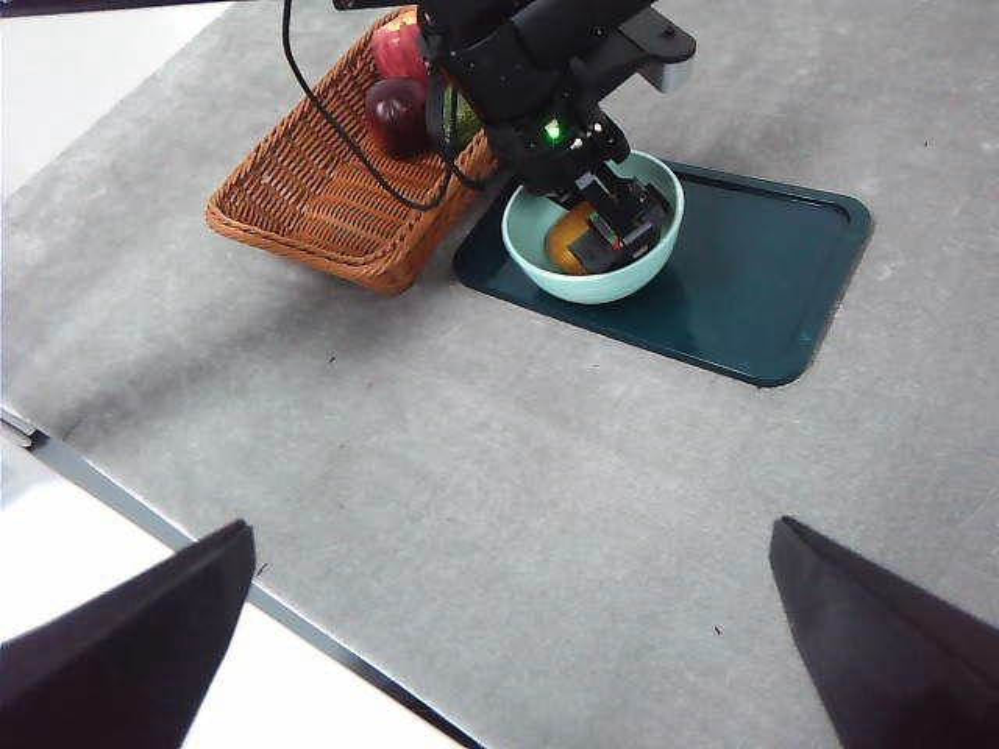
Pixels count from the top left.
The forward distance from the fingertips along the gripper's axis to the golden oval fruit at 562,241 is 15 inches.
